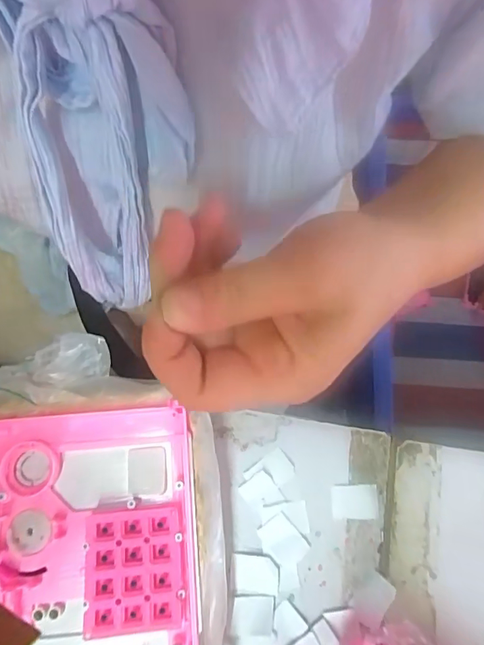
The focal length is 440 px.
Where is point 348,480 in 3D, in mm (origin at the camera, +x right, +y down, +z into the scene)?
(70, 104, 293)

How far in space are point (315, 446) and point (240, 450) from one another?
0.051m

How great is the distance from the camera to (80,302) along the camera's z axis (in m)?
0.351

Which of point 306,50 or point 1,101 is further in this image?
point 1,101

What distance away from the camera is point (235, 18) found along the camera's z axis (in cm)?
14.2

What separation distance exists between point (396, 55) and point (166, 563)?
10.62 inches

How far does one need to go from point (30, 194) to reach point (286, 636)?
28.8 centimetres

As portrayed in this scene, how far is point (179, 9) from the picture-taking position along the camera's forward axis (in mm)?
150

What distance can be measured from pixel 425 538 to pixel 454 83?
260 mm

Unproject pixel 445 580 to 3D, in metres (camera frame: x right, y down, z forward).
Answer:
(0.124, 0.157, 0.270)

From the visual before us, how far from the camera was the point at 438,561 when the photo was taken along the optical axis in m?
0.273

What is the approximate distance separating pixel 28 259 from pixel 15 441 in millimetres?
155

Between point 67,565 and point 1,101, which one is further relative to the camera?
point 67,565

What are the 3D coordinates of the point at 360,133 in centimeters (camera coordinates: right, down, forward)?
(5.8, -9.3, 21.9)

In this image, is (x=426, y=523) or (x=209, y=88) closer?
(x=209, y=88)

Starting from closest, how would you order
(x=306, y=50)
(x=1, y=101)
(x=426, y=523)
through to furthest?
(x=306, y=50) → (x=1, y=101) → (x=426, y=523)

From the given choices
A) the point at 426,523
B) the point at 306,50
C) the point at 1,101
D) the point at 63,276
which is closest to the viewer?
the point at 306,50

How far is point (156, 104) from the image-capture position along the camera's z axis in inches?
6.65

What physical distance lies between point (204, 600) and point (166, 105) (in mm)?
246

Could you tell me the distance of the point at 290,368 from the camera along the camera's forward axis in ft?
0.542

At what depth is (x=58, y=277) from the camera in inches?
13.80

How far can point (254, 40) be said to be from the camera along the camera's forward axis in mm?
145

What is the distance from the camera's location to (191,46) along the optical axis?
6.21 inches
